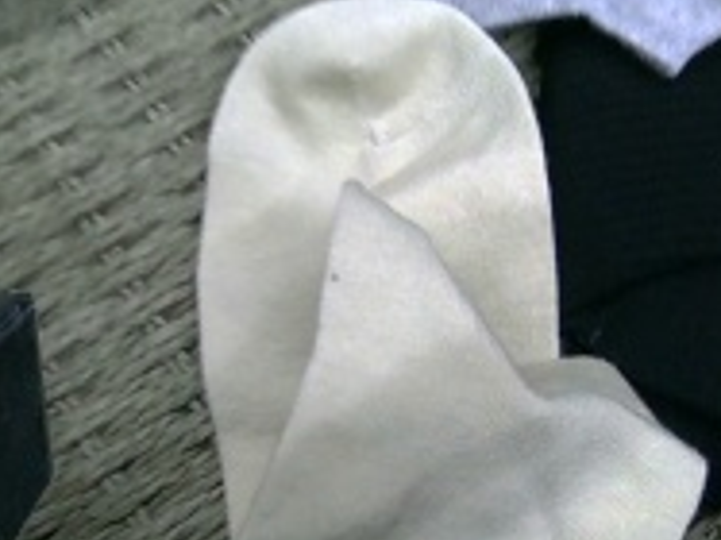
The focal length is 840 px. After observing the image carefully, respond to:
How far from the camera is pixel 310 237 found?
7.35 inches

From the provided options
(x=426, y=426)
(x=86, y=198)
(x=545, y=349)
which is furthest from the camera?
(x=86, y=198)

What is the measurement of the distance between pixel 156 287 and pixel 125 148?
1.37 inches

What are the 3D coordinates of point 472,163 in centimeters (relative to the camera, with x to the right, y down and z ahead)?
(2.4, -2.2, 17.9)

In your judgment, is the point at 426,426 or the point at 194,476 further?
the point at 194,476

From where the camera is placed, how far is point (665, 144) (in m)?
0.185

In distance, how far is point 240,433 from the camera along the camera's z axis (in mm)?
181

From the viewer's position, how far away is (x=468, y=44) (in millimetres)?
186

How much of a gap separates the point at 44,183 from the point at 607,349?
0.135 meters

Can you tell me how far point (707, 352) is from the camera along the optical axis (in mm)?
181

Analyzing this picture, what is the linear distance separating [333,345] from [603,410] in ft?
0.158

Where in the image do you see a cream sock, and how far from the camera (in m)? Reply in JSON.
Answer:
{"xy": [406, 453], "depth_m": 0.137}

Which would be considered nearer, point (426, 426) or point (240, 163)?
point (426, 426)

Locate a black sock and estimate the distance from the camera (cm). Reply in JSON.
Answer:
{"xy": [707, 202], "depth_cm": 18.3}

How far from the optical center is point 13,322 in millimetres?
91

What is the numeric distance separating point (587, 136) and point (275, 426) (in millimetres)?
93

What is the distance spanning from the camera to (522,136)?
17.7 cm

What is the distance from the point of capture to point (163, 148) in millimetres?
202

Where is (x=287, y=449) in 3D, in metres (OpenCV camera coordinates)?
(-0.012, 0.029, 0.135)
